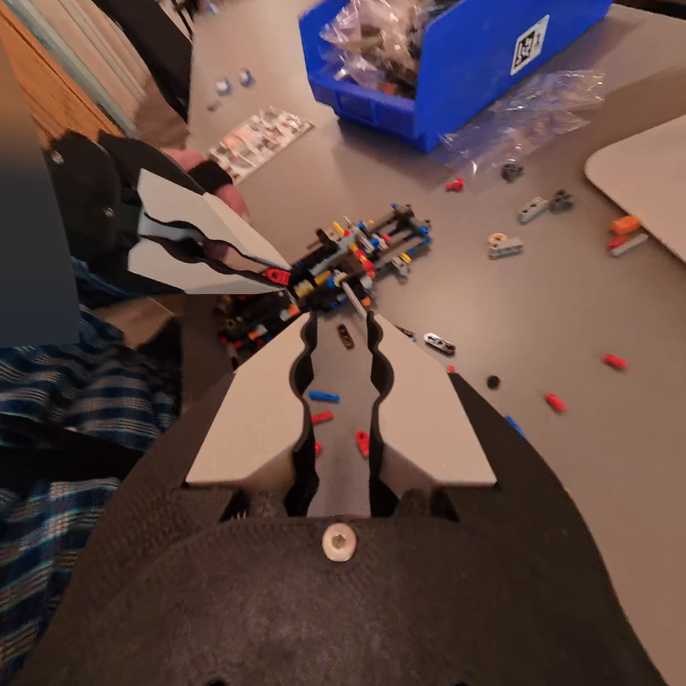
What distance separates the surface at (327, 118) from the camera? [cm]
41.7 cm

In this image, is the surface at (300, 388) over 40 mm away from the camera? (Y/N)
Y

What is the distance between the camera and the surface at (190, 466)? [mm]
65 mm

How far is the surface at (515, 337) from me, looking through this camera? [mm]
196 mm

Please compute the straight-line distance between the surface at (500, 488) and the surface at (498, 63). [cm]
39.2 cm

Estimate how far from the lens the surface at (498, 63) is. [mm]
280 mm

